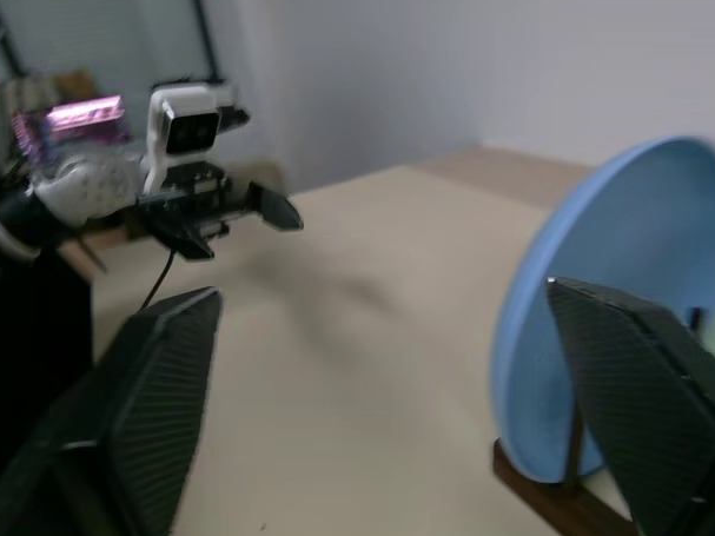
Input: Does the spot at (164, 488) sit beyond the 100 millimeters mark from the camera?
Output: No.
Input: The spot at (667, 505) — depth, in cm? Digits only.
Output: 6.8
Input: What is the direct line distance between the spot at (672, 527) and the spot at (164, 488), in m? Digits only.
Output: 0.074
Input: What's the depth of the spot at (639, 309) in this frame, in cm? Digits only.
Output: 7.7
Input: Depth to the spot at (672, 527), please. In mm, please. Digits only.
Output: 68
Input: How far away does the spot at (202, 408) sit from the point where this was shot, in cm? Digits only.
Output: 8.5
